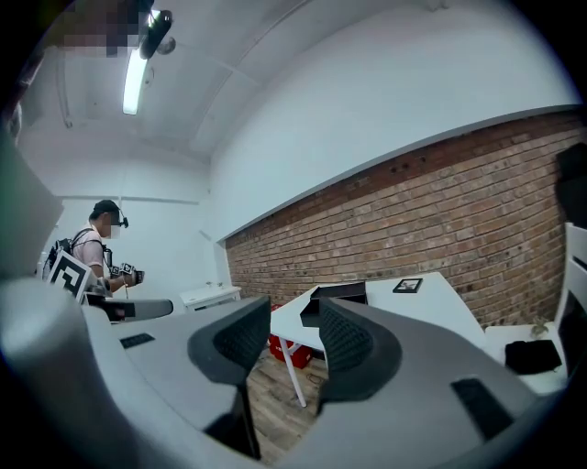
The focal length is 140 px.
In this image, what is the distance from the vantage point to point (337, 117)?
736 mm

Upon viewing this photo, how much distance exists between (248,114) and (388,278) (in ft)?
7.464

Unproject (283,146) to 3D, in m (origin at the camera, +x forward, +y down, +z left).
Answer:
(1.041, -0.709, 0.100)

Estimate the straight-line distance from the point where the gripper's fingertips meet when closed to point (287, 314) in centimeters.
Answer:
59.8

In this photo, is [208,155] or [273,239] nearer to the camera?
[273,239]

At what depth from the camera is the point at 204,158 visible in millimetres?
2196

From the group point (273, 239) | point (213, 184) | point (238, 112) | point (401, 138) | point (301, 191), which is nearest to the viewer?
point (401, 138)

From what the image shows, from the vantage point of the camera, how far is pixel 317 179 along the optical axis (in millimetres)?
859

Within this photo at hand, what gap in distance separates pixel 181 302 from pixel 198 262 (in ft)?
2.029

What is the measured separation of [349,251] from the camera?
34.27 inches

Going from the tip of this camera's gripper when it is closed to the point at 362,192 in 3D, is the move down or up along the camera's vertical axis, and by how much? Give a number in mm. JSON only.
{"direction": "up", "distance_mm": 297}

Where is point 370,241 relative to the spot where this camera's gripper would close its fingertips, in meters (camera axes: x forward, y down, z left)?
(0.681, 0.009, -0.461)

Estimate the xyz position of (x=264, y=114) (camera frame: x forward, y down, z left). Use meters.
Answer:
(1.220, -1.278, 0.340)

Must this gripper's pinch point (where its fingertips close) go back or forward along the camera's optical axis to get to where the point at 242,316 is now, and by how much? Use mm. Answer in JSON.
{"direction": "back", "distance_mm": 39}

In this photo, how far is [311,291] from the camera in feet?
2.884

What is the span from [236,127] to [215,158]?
30.19 inches

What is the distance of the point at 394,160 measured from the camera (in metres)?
0.670

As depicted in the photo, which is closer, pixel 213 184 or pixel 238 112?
pixel 238 112

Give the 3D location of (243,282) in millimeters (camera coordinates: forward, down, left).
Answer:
(1735, 692, 705)

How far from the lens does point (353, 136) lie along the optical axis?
2.258 ft

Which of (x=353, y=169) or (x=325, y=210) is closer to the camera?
(x=353, y=169)

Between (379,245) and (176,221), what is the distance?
2450mm

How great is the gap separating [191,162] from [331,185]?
2.547 meters

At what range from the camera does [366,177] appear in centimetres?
79.0

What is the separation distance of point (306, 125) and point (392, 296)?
3.915 feet

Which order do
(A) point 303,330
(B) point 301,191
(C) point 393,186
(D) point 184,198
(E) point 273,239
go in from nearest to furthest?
1. (A) point 303,330
2. (C) point 393,186
3. (B) point 301,191
4. (E) point 273,239
5. (D) point 184,198

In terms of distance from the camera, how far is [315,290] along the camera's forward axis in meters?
0.648
